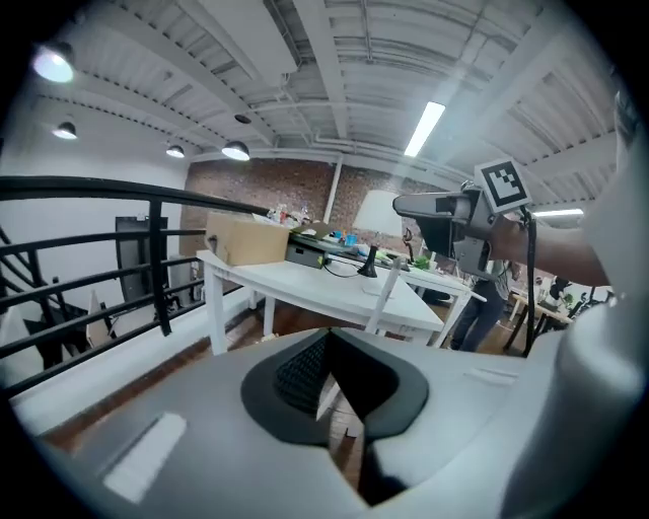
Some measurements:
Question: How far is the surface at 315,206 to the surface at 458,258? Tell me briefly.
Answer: roughly 3.25 m

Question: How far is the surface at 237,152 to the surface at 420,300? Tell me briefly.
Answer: roughly 3.06 m

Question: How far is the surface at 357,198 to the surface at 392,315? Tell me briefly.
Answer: roughly 3.02 m

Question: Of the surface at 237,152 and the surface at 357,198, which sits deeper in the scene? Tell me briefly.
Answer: Farther: the surface at 357,198

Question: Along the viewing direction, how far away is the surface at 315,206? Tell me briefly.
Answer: Around 3.23 m.

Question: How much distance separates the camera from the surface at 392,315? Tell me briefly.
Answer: It's about 0.34 m away.

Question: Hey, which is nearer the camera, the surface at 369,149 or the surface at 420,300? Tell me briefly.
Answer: I'd say the surface at 420,300.

